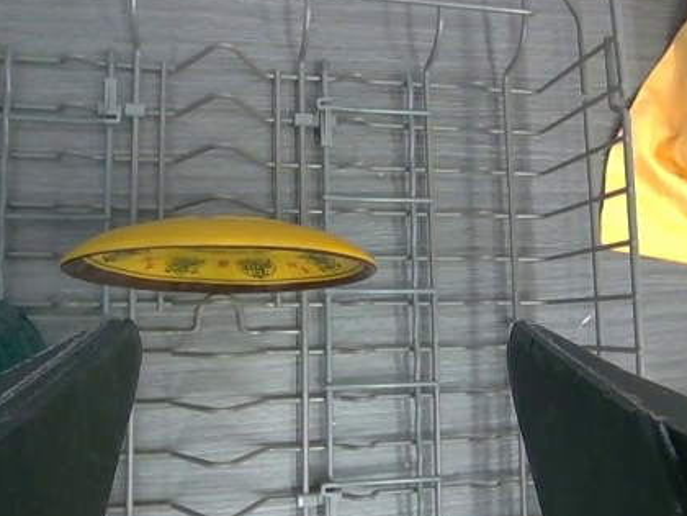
Can you tell how far point [120, 17] is from the camera? A rough figure will do.
391 mm
Identify the one closer to the camera: point [64, 194] or point [628, 279].
Point [64, 194]
Checking: how far is point [64, 194] from point [416, 389]? A rough figure will do.
245 mm
From where this photo was taken, how far away is point [255, 95]? A rough figure will do.
406 mm
distance camera point [211, 372]
A rough figure will do.
383 mm
